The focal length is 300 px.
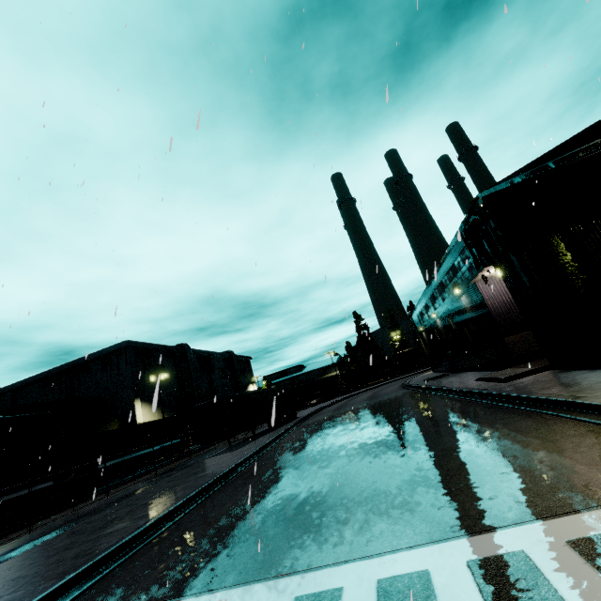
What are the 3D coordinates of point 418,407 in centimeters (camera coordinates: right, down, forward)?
(625, 565, 1593)

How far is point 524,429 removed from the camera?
721 cm

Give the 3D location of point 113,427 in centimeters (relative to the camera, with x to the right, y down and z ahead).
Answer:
(-2279, 1548, 3656)

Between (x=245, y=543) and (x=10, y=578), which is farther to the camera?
(x=10, y=578)

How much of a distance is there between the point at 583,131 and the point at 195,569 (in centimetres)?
1991

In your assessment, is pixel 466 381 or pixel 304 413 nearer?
pixel 466 381

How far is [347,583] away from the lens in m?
3.69

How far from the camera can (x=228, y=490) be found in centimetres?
1052

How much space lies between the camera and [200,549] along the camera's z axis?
6.12 metres

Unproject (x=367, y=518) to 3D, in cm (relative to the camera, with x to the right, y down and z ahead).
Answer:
(116, 377, 519)

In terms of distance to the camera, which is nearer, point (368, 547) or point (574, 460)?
point (368, 547)

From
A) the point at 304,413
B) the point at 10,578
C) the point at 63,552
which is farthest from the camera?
the point at 304,413

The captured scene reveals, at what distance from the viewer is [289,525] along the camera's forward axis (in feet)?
19.5

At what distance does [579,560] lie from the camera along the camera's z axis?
2957 millimetres

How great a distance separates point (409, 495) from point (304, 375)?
73.4m

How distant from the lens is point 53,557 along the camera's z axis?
7973 mm

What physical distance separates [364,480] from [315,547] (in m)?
2.74

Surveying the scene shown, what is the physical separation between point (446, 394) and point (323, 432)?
286 inches

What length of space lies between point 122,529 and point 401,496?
26.7ft

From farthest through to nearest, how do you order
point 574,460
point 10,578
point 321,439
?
point 321,439
point 10,578
point 574,460

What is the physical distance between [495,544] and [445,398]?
44.7 ft

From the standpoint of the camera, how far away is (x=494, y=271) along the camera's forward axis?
16.0m

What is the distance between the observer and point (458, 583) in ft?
10.3
